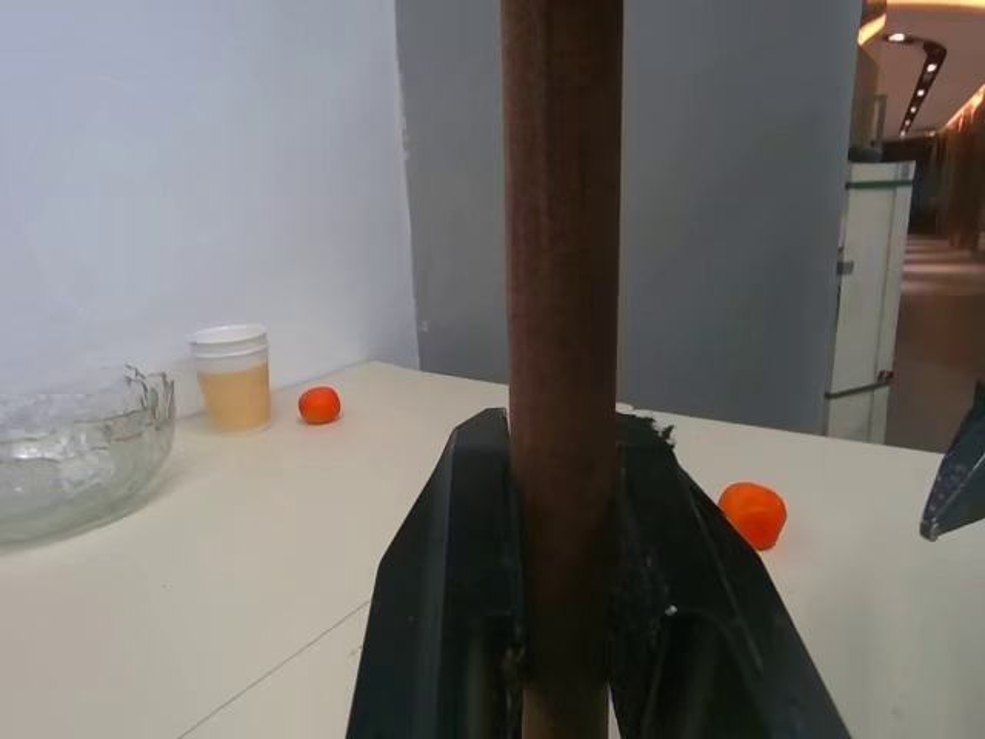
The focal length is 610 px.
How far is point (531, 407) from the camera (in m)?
0.07
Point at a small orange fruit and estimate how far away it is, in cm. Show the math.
Pixel: (319, 404)
Opposite edges: (299, 405), (340, 405)
Span in the image = 340 − 299 = 41 px
Real span ≈ 4.3 cm
Distance = focal length × real span / span in the image = 610 × 4.3 / 41 = 64.0 cm
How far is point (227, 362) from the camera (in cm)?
60.9
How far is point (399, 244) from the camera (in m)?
0.92
